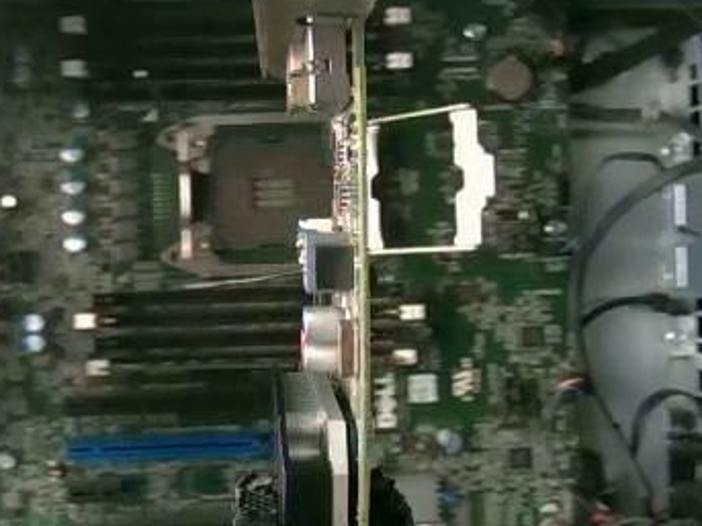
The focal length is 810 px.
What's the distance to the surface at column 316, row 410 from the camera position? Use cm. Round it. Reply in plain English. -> The surface at column 316, row 410 appears at a camera distance of 15 cm.
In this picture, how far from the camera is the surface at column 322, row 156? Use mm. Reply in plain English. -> The estimated depth of the surface at column 322, row 156 from the camera is 380 mm.
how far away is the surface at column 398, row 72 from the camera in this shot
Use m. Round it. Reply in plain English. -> The z-distance from the camera to the surface at column 398, row 72 is 0.38 m.
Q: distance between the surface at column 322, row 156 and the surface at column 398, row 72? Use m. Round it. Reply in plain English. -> The straight-line distance between the surface at column 322, row 156 and the surface at column 398, row 72 is 0.05 m.
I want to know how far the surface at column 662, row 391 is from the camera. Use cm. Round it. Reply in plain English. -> Looking through the camera, the surface at column 662, row 391 is about 38 cm away.
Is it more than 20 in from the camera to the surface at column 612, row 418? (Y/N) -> N
